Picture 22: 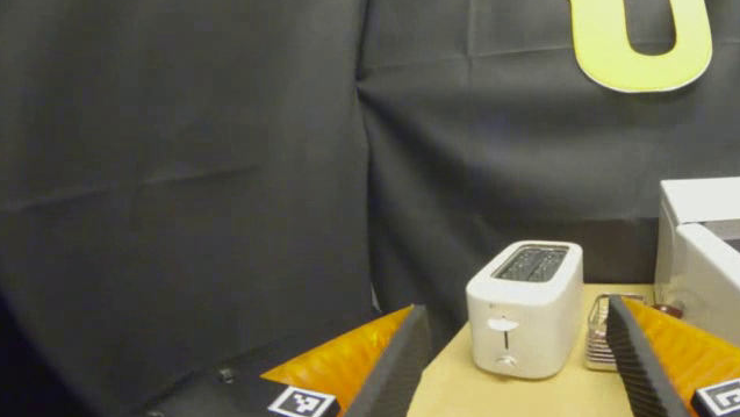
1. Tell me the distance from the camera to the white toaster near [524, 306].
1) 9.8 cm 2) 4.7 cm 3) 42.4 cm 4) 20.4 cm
3
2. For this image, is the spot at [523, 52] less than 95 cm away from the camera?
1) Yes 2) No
1
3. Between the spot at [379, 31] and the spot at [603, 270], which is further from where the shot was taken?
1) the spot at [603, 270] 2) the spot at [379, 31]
2
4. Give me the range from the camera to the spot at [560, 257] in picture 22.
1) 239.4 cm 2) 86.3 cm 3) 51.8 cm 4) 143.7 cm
3
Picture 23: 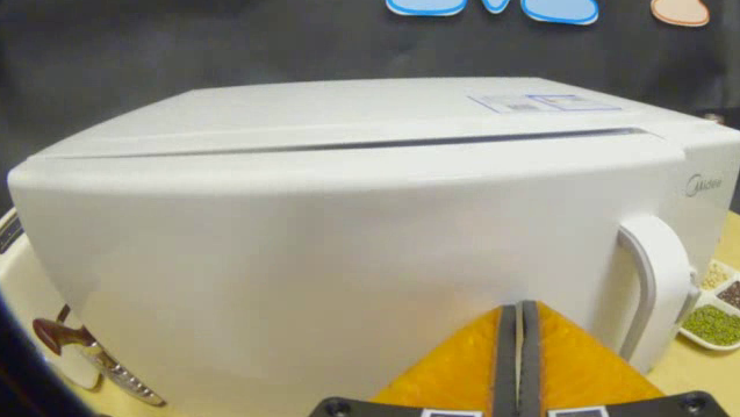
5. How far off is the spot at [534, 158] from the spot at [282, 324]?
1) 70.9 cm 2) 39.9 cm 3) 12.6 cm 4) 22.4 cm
3
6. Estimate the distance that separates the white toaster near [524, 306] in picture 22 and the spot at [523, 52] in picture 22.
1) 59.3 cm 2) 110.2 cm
1
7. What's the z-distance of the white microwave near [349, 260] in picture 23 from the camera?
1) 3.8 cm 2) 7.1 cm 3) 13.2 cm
3
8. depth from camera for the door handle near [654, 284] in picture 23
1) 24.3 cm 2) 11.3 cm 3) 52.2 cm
2
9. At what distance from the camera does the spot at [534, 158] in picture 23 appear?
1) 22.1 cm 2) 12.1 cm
2
